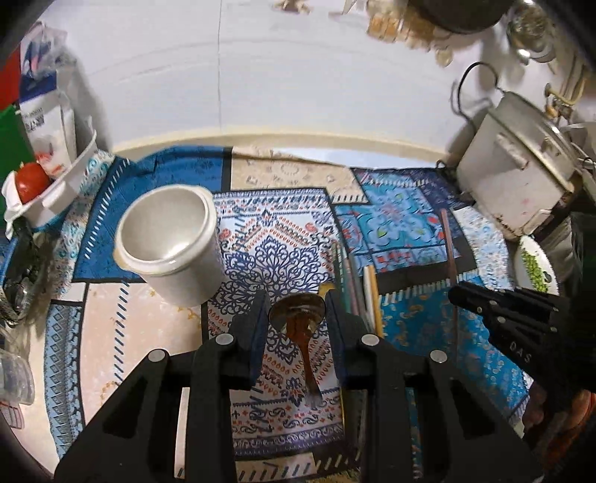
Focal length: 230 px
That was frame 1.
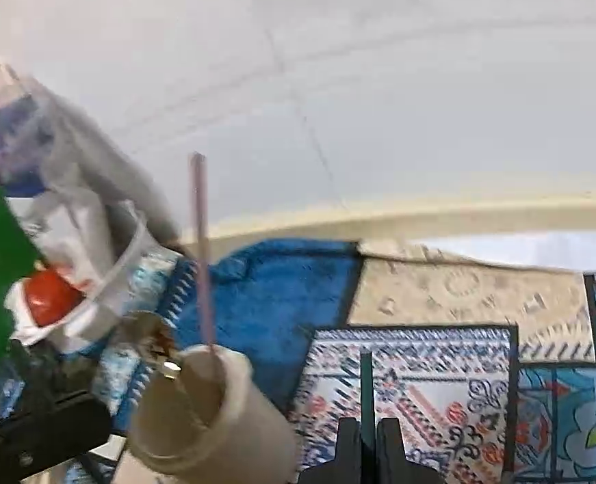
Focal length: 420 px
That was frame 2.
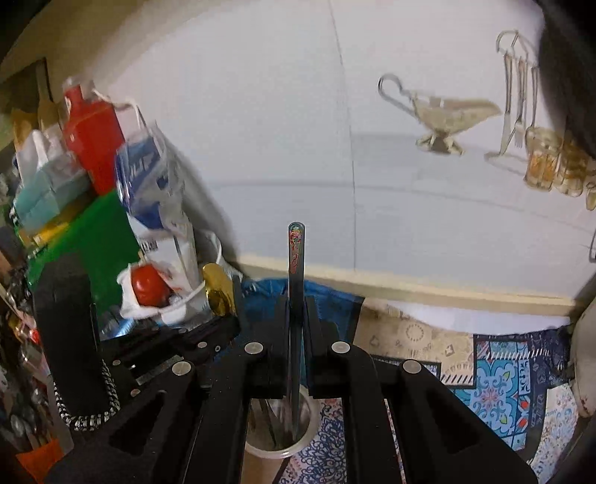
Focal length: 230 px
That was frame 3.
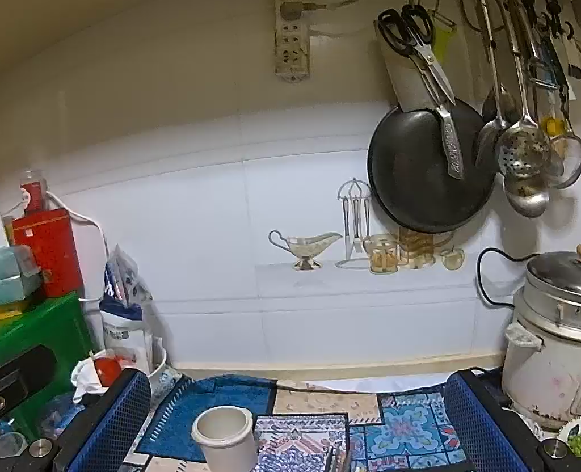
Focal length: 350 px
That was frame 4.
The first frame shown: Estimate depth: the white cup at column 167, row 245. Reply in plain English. Its depth is about 196 millimetres.
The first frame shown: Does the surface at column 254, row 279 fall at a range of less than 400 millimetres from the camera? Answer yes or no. yes
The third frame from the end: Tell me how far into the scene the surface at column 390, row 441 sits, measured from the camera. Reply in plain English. The camera is 95 millimetres from the surface at column 390, row 441.
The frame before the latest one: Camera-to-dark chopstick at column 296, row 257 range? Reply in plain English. That's 108 millimetres.
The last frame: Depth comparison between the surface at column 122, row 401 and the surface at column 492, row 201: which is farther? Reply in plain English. Probably the surface at column 492, row 201.
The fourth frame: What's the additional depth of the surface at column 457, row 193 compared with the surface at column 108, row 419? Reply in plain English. 452 millimetres farther.
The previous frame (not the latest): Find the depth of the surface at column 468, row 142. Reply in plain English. Maybe 166 millimetres.
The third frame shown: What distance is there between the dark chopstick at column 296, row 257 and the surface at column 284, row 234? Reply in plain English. Estimated: 255 millimetres.
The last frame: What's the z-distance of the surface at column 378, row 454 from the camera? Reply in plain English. Approximately 472 millimetres.
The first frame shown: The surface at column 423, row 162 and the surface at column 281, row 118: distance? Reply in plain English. Around 322 millimetres.
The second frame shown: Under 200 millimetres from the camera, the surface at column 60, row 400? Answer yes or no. yes
